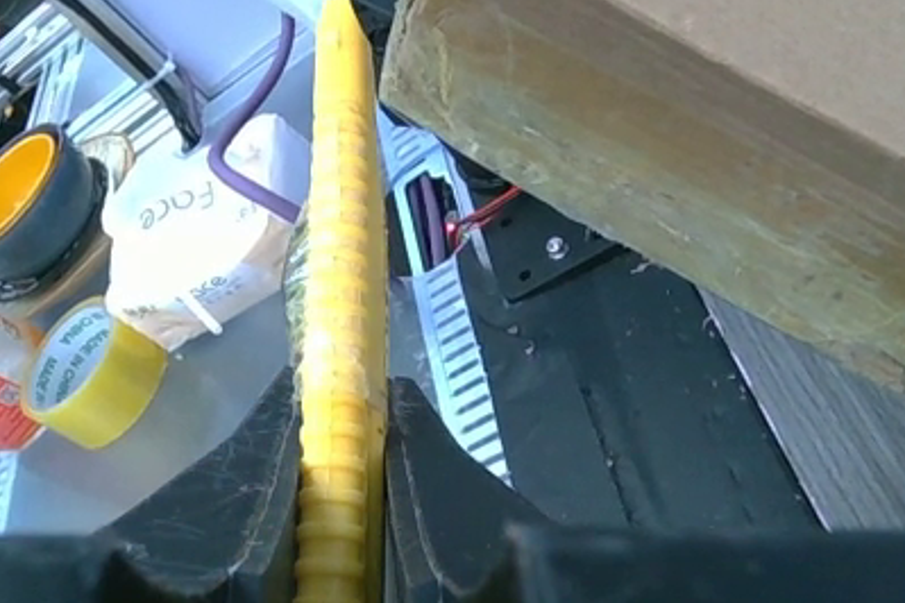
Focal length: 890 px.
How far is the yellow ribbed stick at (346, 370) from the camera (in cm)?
11.1
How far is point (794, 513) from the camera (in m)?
0.306
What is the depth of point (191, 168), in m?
0.554
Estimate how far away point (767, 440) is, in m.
0.325
